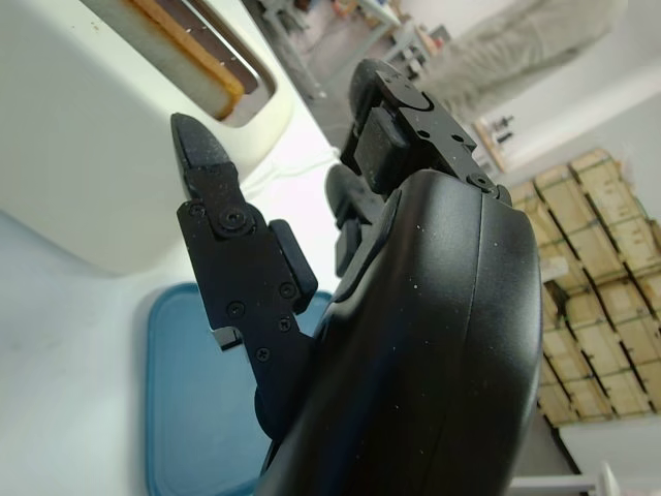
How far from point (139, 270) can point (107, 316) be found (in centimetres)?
3.9

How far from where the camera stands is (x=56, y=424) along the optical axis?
0.18 meters

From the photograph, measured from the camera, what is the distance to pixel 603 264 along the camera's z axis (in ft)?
8.04

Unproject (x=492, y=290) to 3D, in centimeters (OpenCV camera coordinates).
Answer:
(3.4, 0.9, 6.1)

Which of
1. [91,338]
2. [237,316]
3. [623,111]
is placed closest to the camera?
[237,316]

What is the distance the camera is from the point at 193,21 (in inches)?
7.43

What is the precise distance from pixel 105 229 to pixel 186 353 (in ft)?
0.38

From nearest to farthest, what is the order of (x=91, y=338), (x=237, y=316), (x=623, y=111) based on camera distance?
(x=237, y=316), (x=91, y=338), (x=623, y=111)

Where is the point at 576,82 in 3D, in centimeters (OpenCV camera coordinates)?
(221.9, -138.2, 261.9)

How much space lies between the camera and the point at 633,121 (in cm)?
236.0

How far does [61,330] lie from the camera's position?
204mm

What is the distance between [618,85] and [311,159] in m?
3.34

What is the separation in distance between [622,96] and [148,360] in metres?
3.61

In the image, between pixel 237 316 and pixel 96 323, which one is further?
pixel 96 323

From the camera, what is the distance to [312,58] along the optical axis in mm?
2275

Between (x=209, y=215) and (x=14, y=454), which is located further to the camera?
(x=14, y=454)

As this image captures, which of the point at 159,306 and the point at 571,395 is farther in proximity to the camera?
the point at 571,395

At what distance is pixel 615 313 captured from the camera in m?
2.43

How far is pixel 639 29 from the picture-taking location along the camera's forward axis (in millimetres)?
2275

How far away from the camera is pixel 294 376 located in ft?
0.22

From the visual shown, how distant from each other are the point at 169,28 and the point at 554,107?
11.715ft

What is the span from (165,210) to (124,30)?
0.09 m

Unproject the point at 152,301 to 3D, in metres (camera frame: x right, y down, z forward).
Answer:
(-0.136, 0.048, 0.252)
